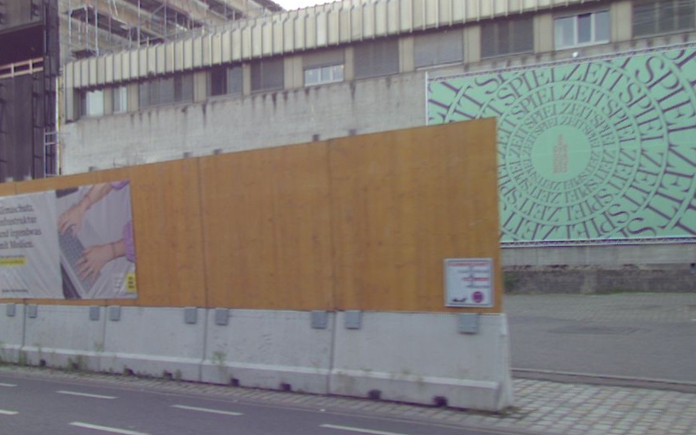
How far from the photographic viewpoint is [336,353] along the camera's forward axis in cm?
973

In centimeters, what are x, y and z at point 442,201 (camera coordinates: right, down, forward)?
(97, -16, 918)

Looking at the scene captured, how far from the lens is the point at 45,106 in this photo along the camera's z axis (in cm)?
3980

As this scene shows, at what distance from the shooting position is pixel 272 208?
33.6ft

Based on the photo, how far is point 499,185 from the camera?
8.83 metres

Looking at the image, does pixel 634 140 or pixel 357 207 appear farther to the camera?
pixel 634 140

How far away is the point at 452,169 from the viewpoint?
29.9 feet

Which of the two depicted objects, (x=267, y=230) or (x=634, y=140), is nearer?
(x=267, y=230)

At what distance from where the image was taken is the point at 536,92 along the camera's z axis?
31298 mm

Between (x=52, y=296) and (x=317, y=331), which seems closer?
(x=317, y=331)

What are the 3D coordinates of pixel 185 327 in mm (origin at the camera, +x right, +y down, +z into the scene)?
(-2235, 1459, 10950)

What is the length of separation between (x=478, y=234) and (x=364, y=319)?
5.39ft

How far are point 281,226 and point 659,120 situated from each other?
74.7 ft

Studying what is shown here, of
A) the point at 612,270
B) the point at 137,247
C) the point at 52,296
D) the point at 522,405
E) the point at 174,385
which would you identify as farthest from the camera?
the point at 612,270

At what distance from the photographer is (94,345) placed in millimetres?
11730

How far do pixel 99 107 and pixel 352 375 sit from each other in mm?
32524

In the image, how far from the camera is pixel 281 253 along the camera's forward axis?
33.5 ft

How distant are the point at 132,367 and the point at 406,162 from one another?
193 inches

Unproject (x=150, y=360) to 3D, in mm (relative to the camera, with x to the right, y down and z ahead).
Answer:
(-2774, 1957, 11115)

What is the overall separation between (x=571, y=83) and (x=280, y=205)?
898 inches

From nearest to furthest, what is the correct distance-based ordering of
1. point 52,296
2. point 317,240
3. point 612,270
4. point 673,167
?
point 317,240 < point 52,296 < point 612,270 < point 673,167

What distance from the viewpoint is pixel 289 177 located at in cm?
1010

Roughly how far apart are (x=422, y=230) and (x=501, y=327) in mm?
1310
